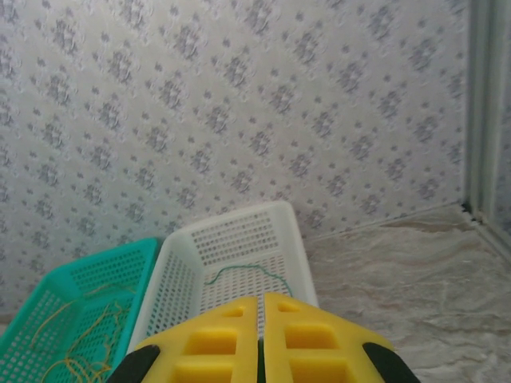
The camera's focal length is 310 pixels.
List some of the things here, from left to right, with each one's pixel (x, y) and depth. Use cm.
yellow string: [80, 369]; 53.6 cm
teal plastic basket: [90, 305]; 67.8 cm
white plastic basket: [189, 278]; 61.3 cm

